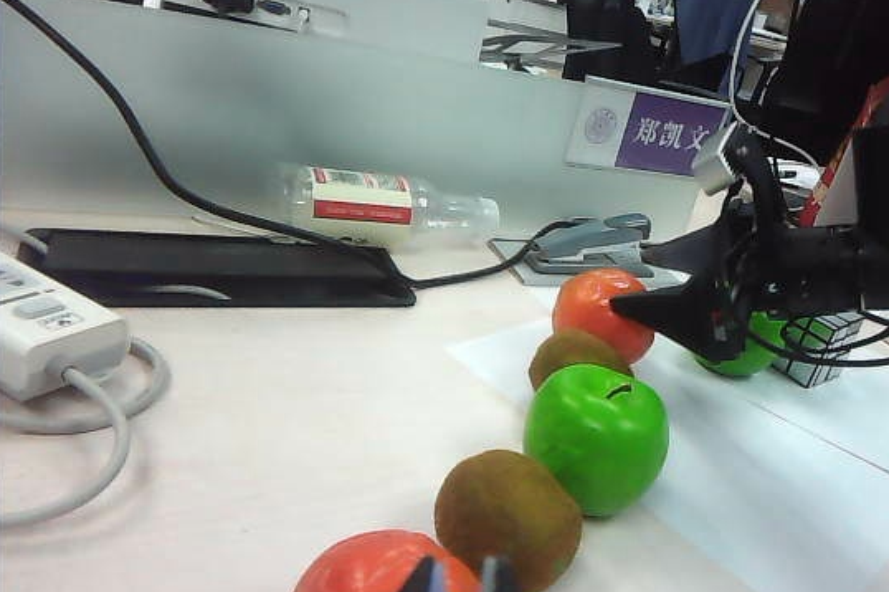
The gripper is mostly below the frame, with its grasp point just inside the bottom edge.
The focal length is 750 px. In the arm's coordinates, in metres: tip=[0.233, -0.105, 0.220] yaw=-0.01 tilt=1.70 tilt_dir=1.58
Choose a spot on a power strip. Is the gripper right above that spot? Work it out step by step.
Power strip: at (43, 323)
Going straight down, the gripper lands: below the image
Gap right in the image ≈ -0.222 m
Gap up in the image ≈ 0.273 m
Image right, in the arm's axes = (cos(yaw), sin(yaw)) = (cos(-0.01), sin(-0.01)) = (1.000, -0.010)
Image up, in the arm's axes = (-sin(yaw), cos(yaw)) = (0.010, 1.000)
Move = gap right × image right + gap up × image up = -0.222 × (1.000, -0.010) + 0.273 × (0.010, 1.000) = (-0.219, 0.275) m
Goal = tip + move = (0.233, -0.105) + (-0.219, 0.275) = (0.014, 0.170) m
Distance to move = √((-0.219)² + 0.275²) = 0.352 m
Lined up (within 0.02 m)? 0.352 ≥ 0.02, so no
